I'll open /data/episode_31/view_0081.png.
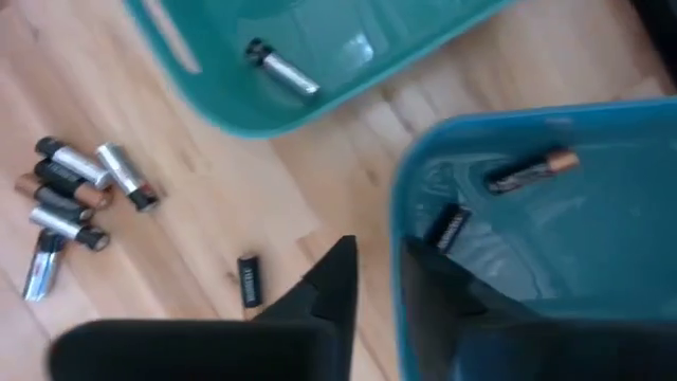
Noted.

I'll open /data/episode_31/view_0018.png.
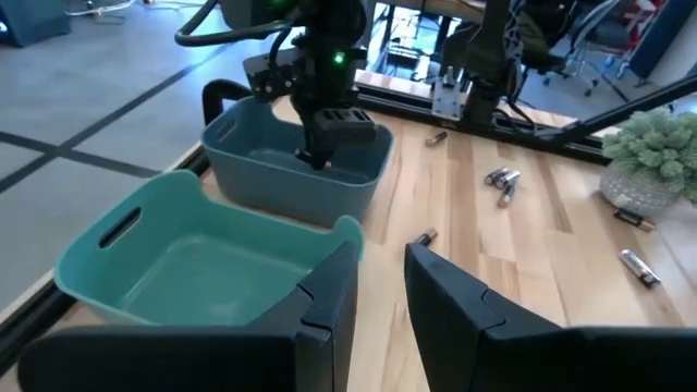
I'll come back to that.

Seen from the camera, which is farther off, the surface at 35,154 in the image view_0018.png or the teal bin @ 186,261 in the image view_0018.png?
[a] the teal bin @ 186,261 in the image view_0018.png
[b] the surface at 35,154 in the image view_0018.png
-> [b] the surface at 35,154 in the image view_0018.png
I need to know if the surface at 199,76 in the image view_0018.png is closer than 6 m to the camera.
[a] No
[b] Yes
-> [b] Yes
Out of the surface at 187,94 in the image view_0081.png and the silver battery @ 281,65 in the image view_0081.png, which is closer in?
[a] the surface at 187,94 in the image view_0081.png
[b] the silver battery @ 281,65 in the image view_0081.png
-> [a] the surface at 187,94 in the image view_0081.png
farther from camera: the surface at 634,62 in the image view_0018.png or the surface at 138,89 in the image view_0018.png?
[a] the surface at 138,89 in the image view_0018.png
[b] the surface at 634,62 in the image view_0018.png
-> [b] the surface at 634,62 in the image view_0018.png
